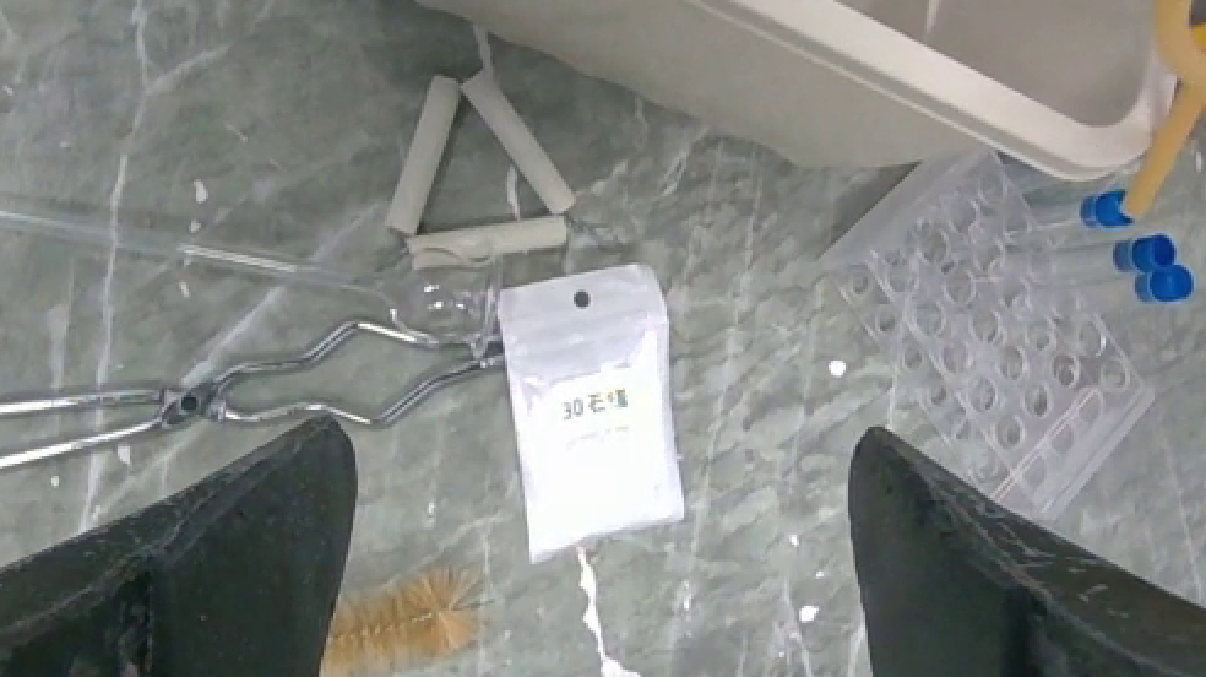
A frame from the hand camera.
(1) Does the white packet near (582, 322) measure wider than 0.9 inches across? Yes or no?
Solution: Yes
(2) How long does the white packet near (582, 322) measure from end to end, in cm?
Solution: 9.1 centimeters
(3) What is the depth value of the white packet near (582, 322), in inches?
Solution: 13.9 inches
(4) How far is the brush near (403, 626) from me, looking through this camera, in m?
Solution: 0.331 meters
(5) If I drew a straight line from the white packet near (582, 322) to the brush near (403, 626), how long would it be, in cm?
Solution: 11.2 centimeters
